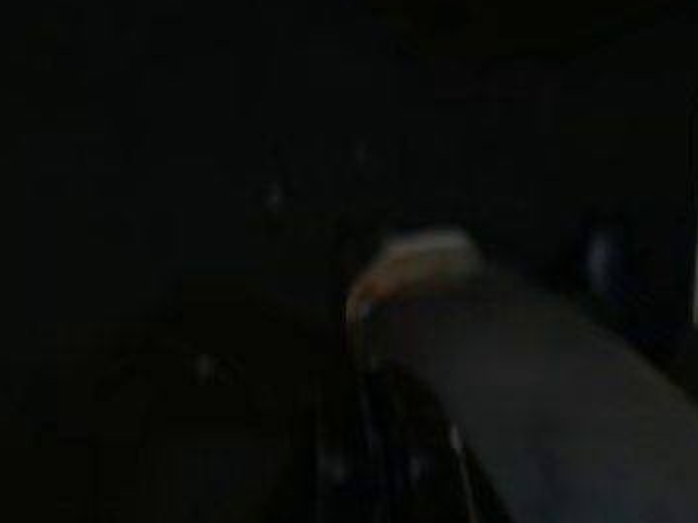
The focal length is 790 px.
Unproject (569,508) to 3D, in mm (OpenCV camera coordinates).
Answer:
(31, 35, 111)

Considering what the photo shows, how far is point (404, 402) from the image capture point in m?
0.098

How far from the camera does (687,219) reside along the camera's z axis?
0.658m

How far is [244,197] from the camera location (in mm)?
603

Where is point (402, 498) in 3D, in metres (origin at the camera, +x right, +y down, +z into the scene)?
(0.006, 0.025, 0.082)

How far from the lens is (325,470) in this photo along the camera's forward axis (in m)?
0.087

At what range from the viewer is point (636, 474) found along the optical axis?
0.115m

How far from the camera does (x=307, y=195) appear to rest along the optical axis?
0.608 m

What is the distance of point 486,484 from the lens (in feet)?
0.288

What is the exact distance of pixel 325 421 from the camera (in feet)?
0.314

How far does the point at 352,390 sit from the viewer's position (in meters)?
0.101

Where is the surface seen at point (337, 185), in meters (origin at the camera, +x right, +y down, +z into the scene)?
(-0.010, -0.058, 0.611)
